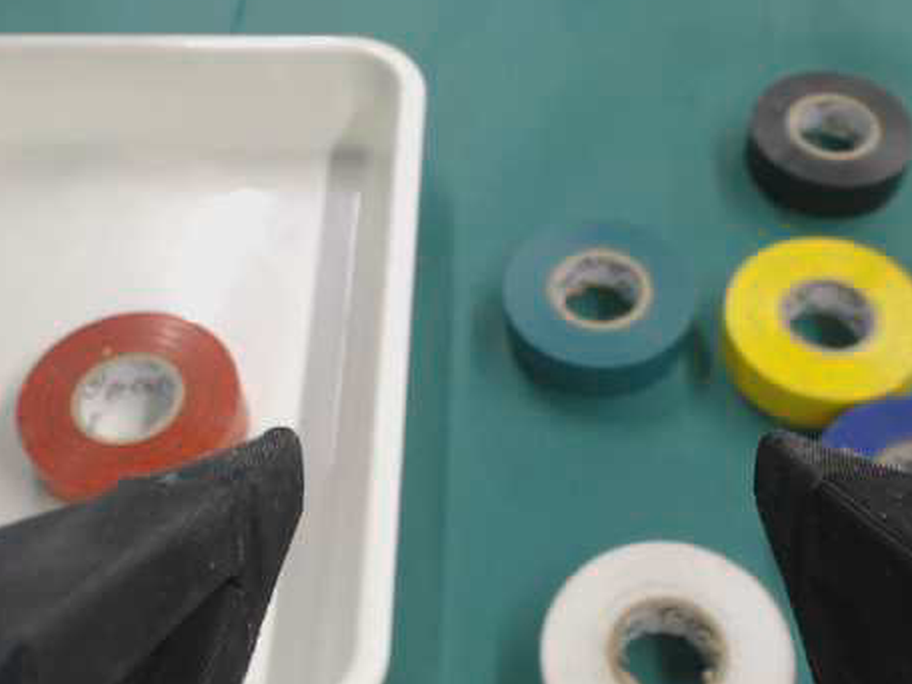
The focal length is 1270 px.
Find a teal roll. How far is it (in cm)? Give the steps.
Position in the image: (599, 297)
Endpoints: (505, 308), (693, 308)
Size in pixels = 693 - 505 = 188 px
Actual size ≈ 6.8 cm
Depth = focal length · actual size / size in pixels = 1270 · 6.8 / 188 = 45.9 cm
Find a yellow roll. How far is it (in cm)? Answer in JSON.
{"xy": [843, 285], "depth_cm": 47.2}
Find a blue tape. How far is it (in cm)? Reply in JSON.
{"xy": [883, 425], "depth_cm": 43.6}
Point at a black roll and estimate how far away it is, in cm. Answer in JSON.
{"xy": [835, 137], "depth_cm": 53.5}
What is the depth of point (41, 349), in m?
0.472
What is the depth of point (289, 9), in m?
0.584
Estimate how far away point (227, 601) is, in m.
0.141
